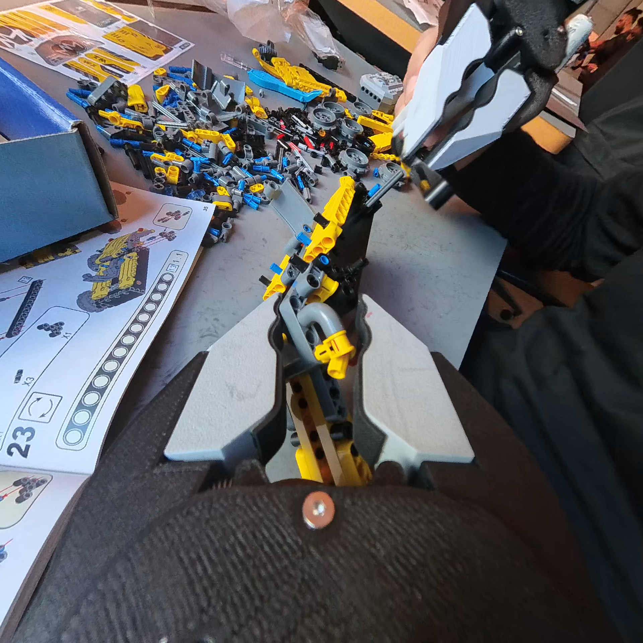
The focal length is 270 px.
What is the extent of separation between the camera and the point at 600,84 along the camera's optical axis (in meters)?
0.90

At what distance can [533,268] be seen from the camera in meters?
0.43

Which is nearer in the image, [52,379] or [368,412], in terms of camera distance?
[368,412]

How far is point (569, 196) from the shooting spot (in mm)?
321

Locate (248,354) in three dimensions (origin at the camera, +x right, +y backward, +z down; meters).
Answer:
(-0.025, -0.092, 0.011)

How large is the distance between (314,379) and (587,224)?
417 millimetres

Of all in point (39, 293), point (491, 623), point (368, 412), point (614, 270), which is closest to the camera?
point (491, 623)

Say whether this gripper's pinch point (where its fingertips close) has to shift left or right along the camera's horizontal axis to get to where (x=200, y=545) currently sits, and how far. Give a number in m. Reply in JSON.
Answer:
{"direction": "left", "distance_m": 0.020}

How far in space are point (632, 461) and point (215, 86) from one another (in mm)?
480

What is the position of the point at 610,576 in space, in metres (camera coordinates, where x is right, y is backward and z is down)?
(0.176, -0.164, 0.155)

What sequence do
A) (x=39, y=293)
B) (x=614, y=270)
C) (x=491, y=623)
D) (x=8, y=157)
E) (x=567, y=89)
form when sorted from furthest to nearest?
(x=567, y=89) > (x=614, y=270) > (x=39, y=293) > (x=8, y=157) > (x=491, y=623)

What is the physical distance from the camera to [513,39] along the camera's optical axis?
6.70 inches

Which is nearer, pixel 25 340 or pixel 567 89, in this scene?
pixel 25 340

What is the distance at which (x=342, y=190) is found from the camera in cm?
16.0

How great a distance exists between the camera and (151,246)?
7.08 inches

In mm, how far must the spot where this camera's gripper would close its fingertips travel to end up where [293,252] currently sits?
39

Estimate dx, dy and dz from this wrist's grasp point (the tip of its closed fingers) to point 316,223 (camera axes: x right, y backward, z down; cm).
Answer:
(-0.3, -0.2, -4.1)

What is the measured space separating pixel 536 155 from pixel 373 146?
0.18m

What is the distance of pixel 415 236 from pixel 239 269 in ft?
0.66

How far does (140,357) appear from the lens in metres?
0.14

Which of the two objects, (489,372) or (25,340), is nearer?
(25,340)

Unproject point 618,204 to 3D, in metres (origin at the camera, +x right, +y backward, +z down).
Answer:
(0.337, -0.307, -0.133)

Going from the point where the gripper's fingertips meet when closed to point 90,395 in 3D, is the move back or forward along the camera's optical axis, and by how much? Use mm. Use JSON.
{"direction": "back", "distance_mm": 30}

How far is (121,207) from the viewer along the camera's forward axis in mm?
190

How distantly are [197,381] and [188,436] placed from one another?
0.02 meters

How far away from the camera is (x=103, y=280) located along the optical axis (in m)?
0.16

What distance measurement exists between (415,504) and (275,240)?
0.21 m
